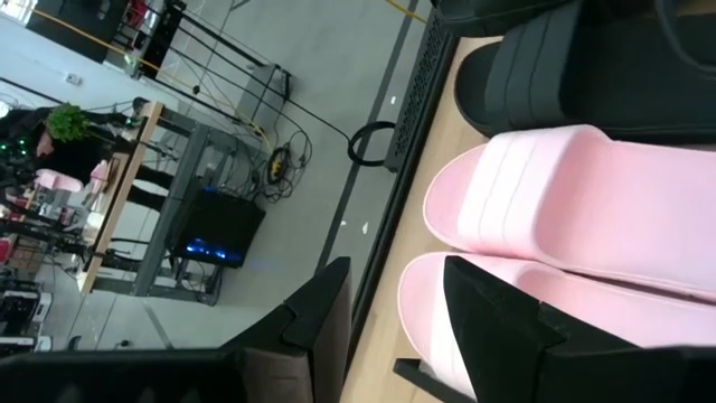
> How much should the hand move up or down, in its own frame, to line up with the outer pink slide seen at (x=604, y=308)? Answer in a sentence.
The gripper's vertical error to the outer pink slide seen at (x=604, y=308), expressed in its own frame, is 2.9 inches down.
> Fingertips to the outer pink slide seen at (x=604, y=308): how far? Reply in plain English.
Straight-line range from the fingertips to the outer pink slide seen at (x=604, y=308): 6.7 inches.
